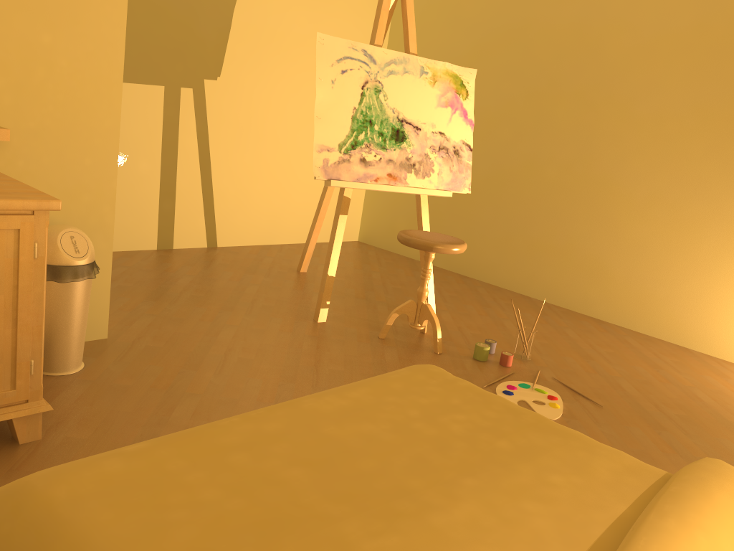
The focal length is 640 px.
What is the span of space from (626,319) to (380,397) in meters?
3.17

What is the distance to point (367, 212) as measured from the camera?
569cm

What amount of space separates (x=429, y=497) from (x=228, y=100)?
3.83 m

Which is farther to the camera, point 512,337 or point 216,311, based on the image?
point 512,337

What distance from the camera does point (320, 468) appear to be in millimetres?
1160

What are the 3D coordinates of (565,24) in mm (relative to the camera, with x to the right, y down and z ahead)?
(1352, -1714, 4337)

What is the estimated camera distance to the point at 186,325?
9.83ft

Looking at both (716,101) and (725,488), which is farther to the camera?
(716,101)

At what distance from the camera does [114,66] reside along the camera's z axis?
2.42 metres

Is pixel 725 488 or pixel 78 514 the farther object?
pixel 725 488

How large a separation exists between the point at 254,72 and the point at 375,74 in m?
1.50

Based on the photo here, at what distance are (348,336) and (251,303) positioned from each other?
64cm

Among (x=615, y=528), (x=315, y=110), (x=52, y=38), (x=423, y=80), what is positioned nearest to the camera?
(x=615, y=528)

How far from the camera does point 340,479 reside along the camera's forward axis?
1136 millimetres

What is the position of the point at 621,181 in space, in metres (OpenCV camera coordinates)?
(1.66, -0.62, 4.16)

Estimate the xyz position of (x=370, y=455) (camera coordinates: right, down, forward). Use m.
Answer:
(0.01, 0.35, 1.23)

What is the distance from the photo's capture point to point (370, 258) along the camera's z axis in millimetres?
5119

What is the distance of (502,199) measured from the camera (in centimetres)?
476

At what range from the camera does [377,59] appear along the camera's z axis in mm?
3342

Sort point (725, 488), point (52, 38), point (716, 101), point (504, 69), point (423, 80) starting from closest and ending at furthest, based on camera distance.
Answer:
point (725, 488) → point (52, 38) → point (423, 80) → point (716, 101) → point (504, 69)

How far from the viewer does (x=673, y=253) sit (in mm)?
3971

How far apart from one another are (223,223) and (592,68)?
9.12ft

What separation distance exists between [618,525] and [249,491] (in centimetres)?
65
